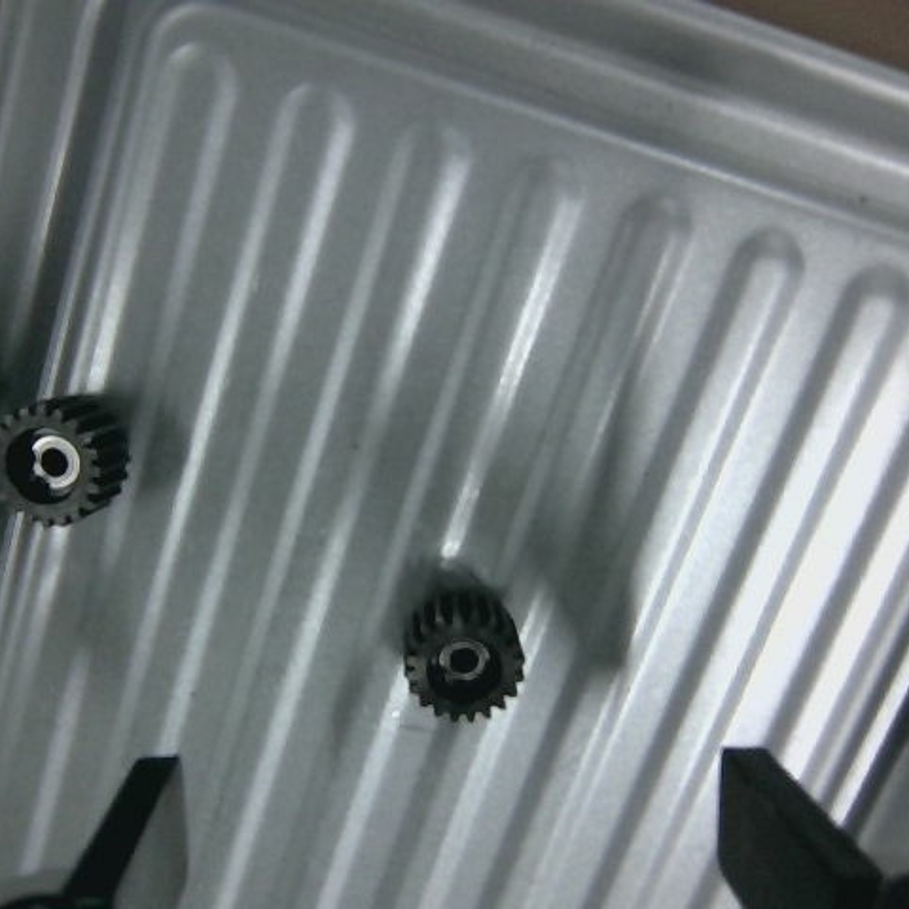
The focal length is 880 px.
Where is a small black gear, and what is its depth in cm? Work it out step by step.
Position in the image: (59, 453)
Edges: (51, 400), (67, 522)
Size in pixels = sqrt((67 - 51)^2 + (522 - 400)^2) = 123 px
Physical size: about 2.1 cm
Distance from the camera = focal length * physical size / size in pixels = 880 * 2.1 / 123 = 15.0 cm
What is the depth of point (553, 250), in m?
0.151
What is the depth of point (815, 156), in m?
0.146
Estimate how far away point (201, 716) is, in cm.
17.2
